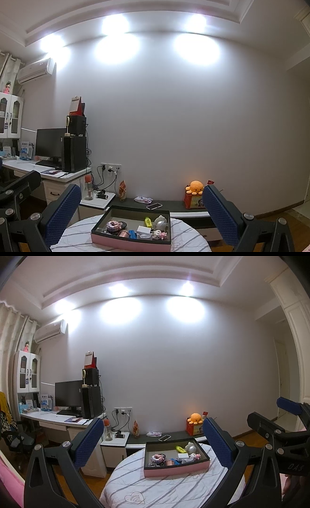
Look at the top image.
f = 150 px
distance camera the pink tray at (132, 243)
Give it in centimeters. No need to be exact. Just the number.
34
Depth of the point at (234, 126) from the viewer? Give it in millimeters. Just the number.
1521
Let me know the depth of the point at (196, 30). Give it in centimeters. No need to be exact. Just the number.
160
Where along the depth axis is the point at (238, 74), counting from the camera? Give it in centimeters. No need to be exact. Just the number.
159
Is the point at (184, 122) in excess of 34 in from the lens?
Yes.
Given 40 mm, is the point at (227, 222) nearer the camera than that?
No.
